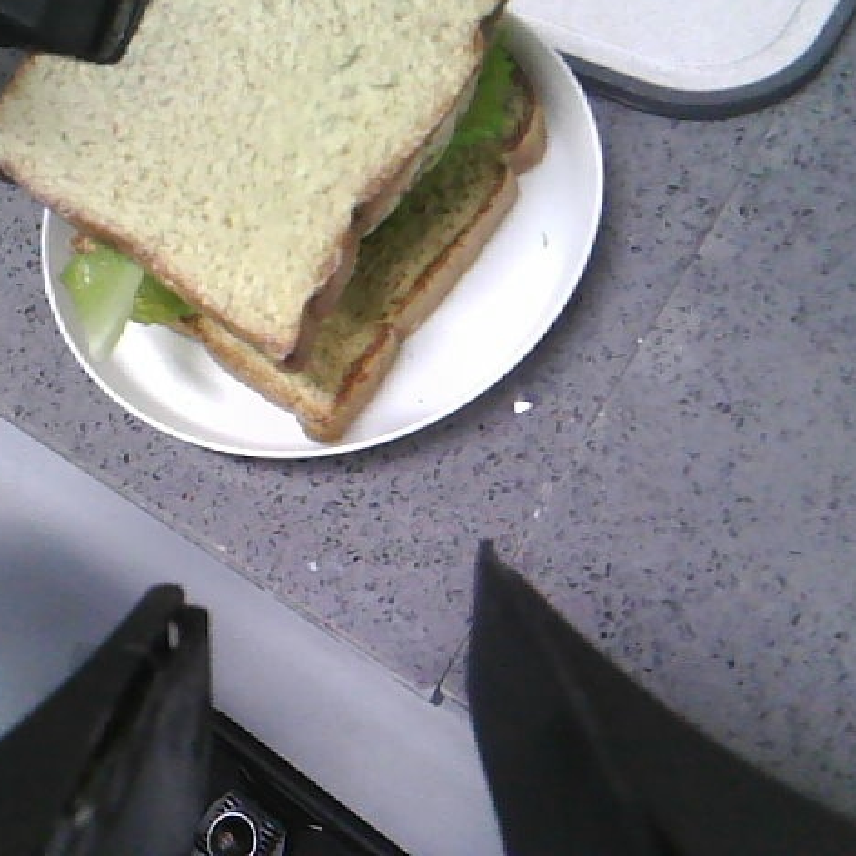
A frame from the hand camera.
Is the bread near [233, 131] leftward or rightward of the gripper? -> Left
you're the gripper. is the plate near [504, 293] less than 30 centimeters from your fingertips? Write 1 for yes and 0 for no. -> 1
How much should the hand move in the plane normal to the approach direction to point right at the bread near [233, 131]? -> Left 2.6 centimeters, then up 5.4 centimeters
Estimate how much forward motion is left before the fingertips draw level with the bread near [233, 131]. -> 15.2 centimeters
